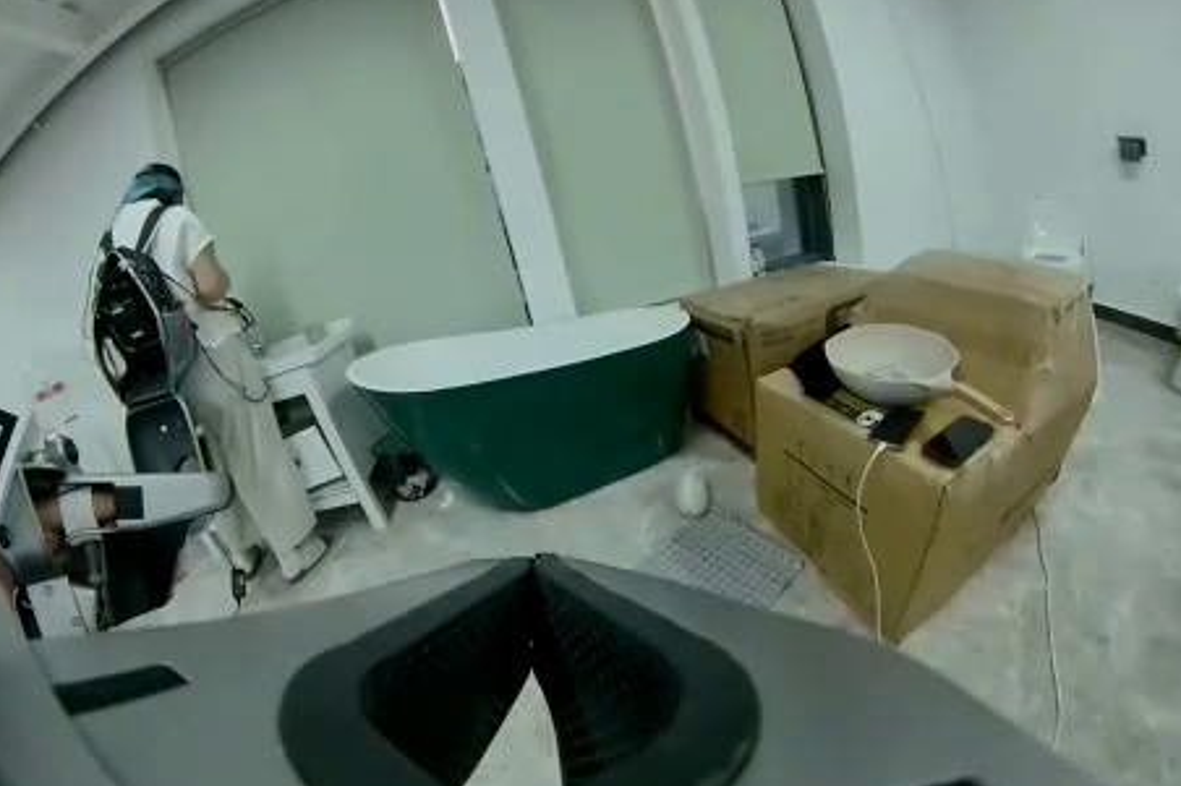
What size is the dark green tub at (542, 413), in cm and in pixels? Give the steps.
True size: about 98.9 cm
Edges: (405, 436), (686, 394)
Apparent size = sqrt((686 - 405)^2 + (436 - 394)^2) = 284 px
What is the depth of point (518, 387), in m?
1.161
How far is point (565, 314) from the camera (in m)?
1.801
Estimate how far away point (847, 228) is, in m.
1.820
